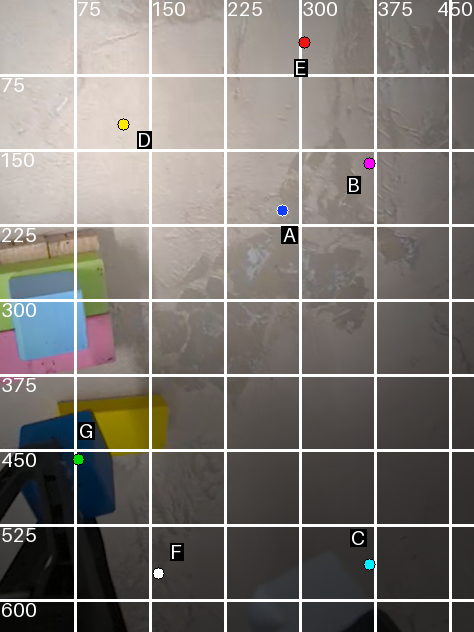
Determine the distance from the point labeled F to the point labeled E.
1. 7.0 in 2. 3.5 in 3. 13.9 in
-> 3
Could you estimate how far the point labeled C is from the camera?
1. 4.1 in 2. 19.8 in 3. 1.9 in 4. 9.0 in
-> 2
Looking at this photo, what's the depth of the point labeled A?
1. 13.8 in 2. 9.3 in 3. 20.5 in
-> 1
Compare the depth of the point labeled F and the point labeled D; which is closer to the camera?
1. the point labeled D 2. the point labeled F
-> 1
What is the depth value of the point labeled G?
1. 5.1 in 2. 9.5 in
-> 2
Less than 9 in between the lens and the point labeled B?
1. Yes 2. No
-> 2
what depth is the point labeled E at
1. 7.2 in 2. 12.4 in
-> 2
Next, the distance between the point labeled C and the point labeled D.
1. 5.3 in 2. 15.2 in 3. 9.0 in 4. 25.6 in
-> 2
